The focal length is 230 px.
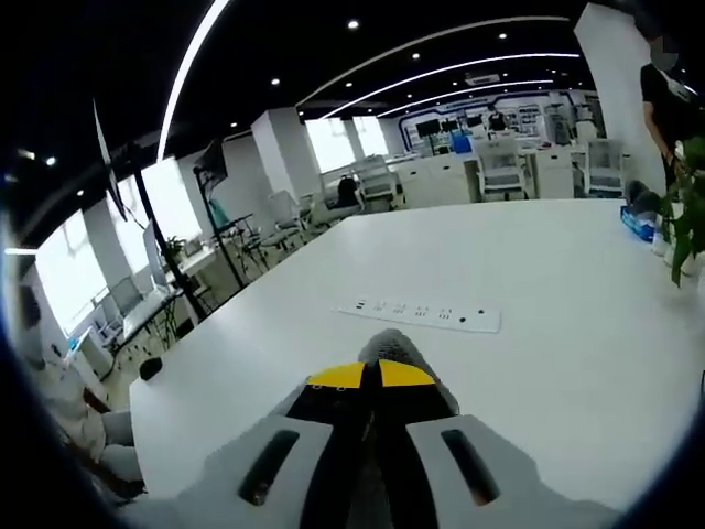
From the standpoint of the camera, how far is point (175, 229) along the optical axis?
3.375 m

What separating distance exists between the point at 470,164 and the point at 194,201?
4817 mm

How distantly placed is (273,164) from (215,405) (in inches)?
179.56

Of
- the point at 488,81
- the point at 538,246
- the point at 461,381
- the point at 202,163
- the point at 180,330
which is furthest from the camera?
the point at 488,81

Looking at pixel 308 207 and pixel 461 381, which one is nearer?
pixel 461 381

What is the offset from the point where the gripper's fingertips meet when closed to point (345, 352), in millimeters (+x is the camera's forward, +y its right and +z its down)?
(221, -40, 94)

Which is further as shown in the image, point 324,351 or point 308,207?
point 308,207

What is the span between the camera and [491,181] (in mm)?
2042

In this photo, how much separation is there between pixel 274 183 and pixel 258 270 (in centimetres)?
210.5

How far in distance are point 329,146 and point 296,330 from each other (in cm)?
578.5

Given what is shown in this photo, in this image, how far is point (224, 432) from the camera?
230 millimetres

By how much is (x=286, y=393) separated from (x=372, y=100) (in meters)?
6.630

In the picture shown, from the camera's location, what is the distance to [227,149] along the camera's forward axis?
4032mm

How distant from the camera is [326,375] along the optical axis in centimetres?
9.3

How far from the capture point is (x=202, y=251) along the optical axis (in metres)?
2.250

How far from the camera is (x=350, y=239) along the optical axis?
0.830 m

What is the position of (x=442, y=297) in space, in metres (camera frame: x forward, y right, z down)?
(0.394, 0.139, 0.069)

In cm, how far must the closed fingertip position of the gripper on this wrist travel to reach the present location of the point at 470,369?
18.9

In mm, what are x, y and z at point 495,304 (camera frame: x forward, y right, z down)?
(326, 209, 75)

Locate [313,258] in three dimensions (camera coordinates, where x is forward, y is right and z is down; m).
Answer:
(0.779, -0.170, 0.002)

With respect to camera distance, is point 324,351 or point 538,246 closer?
point 324,351

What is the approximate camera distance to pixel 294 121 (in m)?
4.004

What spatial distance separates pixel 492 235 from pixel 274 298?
0.596 m

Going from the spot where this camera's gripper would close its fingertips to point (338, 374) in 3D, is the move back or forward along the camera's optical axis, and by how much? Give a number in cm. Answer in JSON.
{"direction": "back", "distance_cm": 3.1}

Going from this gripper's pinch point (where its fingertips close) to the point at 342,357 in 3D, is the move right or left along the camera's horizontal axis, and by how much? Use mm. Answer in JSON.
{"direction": "left", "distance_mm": 45}

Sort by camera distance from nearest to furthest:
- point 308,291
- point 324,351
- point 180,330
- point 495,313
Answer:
point 495,313 → point 324,351 → point 308,291 → point 180,330

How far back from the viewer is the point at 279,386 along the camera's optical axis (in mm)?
309
